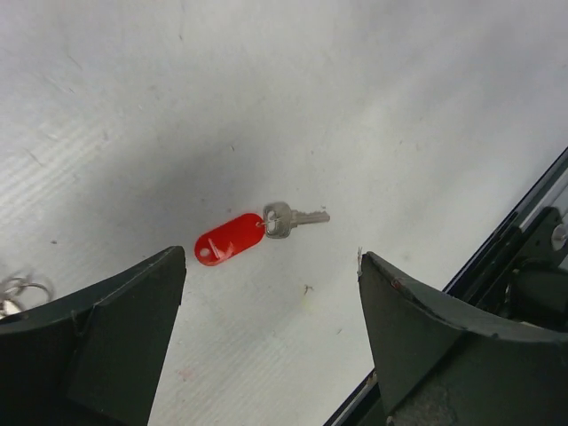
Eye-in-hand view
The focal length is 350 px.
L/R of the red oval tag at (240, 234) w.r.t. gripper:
Left.
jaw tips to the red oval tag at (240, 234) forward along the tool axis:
2 inches.
